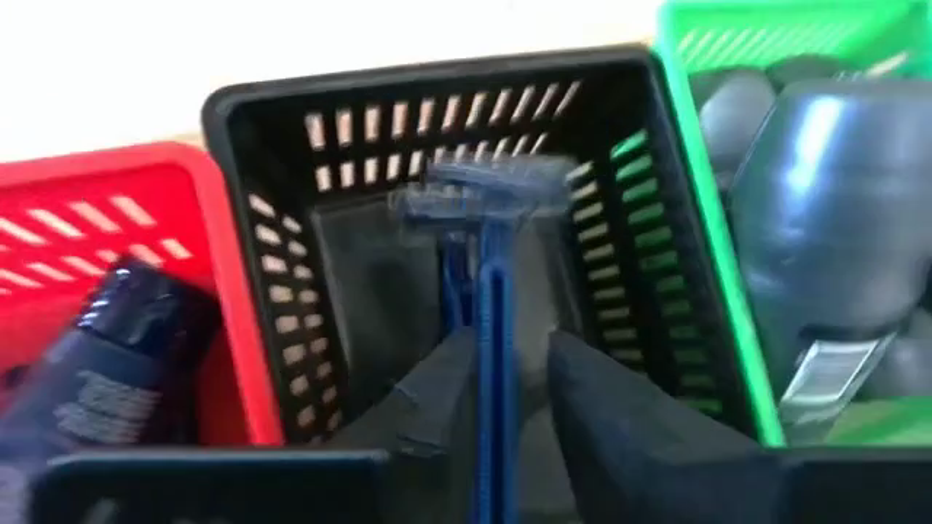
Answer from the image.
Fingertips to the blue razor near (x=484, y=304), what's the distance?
Roughly 0.013 meters

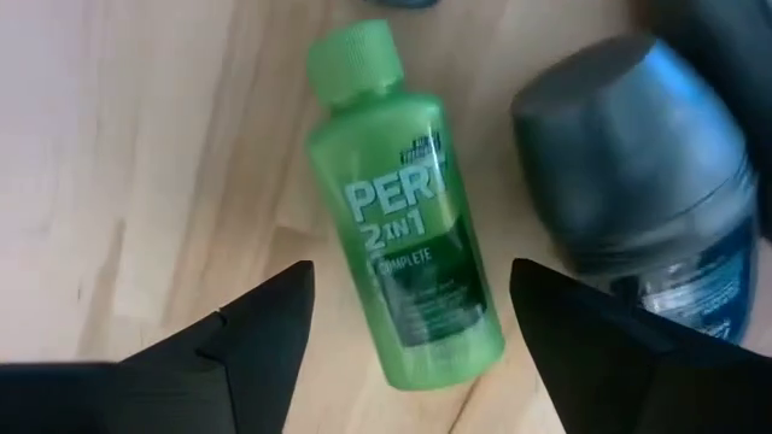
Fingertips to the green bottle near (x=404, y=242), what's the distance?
Roughly 0.023 meters

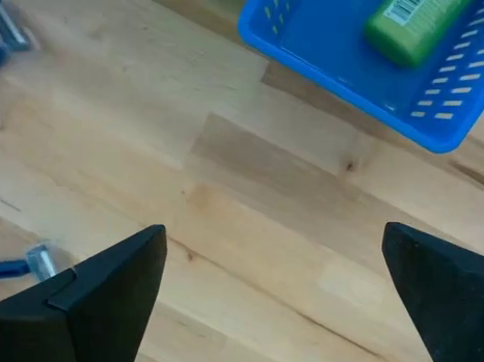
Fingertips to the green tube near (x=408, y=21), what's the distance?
Roughly 0.135 meters

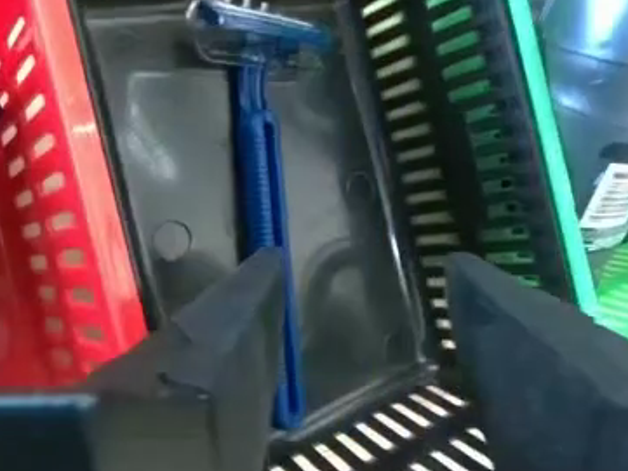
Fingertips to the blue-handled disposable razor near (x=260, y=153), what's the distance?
Roughly 0.063 meters

